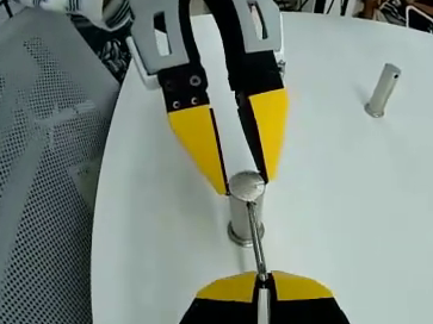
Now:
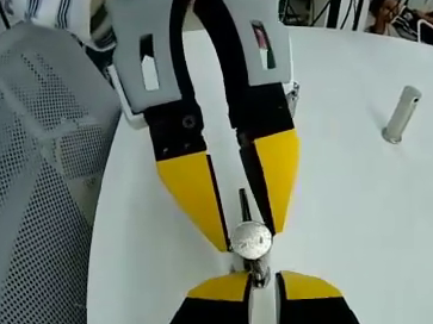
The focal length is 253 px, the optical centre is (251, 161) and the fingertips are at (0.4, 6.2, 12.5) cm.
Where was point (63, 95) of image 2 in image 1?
[63, 80]
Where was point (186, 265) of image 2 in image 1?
[187, 230]
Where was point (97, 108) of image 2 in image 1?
[95, 93]
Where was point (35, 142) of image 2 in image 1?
[37, 125]
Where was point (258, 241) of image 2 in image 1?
[253, 187]
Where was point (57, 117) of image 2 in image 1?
[58, 102]
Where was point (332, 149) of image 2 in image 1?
[318, 121]
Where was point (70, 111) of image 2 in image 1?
[70, 95]
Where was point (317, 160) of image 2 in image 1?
[305, 130]
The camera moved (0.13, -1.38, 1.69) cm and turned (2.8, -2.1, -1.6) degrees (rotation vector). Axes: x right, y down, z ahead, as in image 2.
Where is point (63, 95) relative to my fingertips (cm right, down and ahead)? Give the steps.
Match in image 1: (63, 80)
Lens distortion: too large to triangulate
Estimated depth ~ 20.4 cm
Right of the camera ~ -19.6 cm
Down from the camera ~ -6.8 cm
From the fingertips = (right, down, depth) - fingertips = (-19.6, -6.8, 20.4) - (0.4, 6.2, 12.5) = (-20.0, -13.0, 7.9) cm
Would the fingertips close on that exact spot? no
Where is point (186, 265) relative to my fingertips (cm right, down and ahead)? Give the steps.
Match in image 1: (187, 230)
Lens distortion: too large to triangulate
Estimated depth ~ 16.2 cm
Right of the camera ~ -4.5 cm
Down from the camera ~ 7.2 cm
From the fingertips = (right, down, depth) - fingertips = (-4.5, 7.2, 16.2) - (0.4, 6.2, 12.5) = (-4.9, 1.0, 3.7) cm
Would the fingertips close on that exact spot? no
